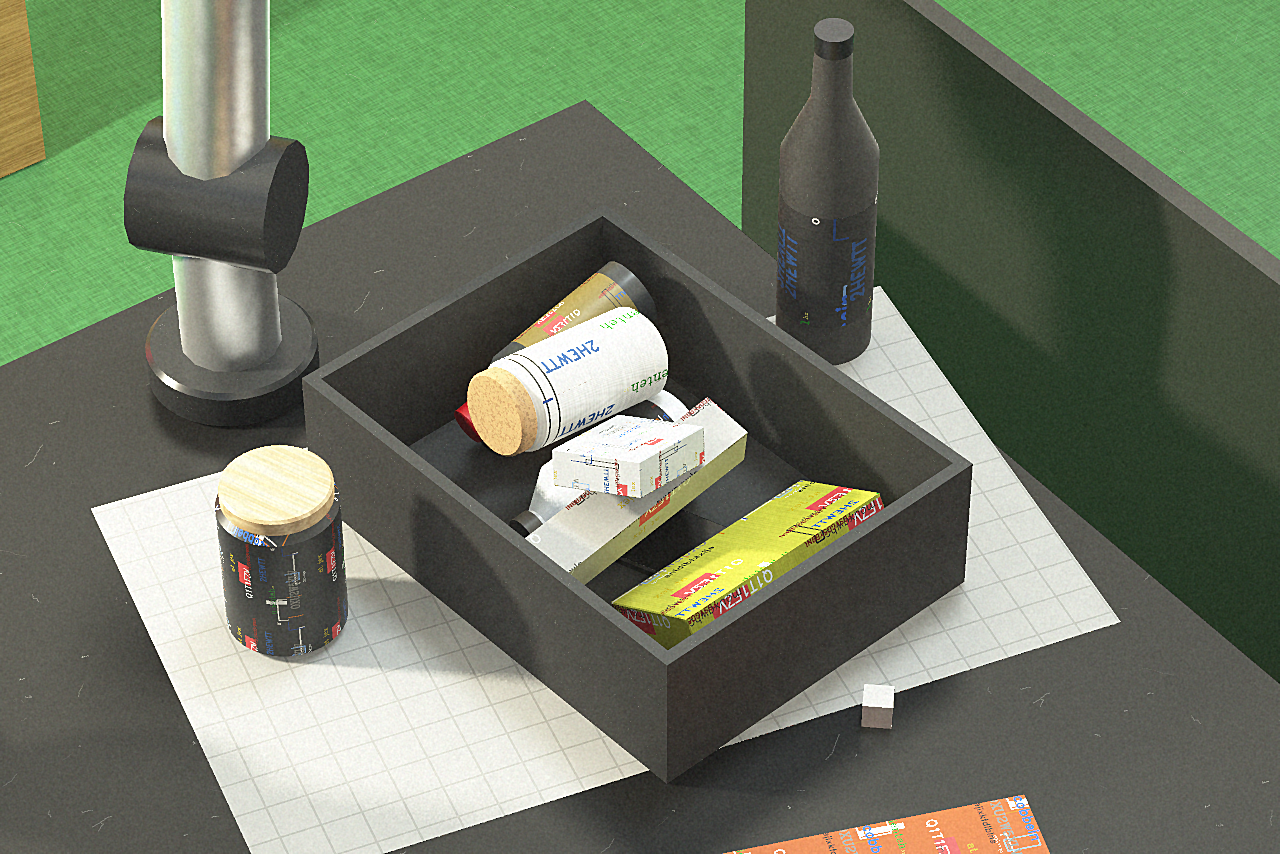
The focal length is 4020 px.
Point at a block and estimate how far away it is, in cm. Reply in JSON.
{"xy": [877, 706], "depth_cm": 286.7}
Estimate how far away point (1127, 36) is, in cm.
453.9
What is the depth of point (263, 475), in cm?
287.6
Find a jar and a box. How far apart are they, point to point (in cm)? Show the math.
Jar: pixel (568, 382), depth ≈ 292.6 cm
Box: pixel (744, 559), depth ≈ 290.9 cm
Offset across the image ≈ 18.1 cm
Depth offset = 292.6 - 290.9 = 1.7 cm
Distance = √(offset across the image² + depth offset²) = √(18.1² + 1.7²) = 18.2 cm
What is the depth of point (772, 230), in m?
3.62
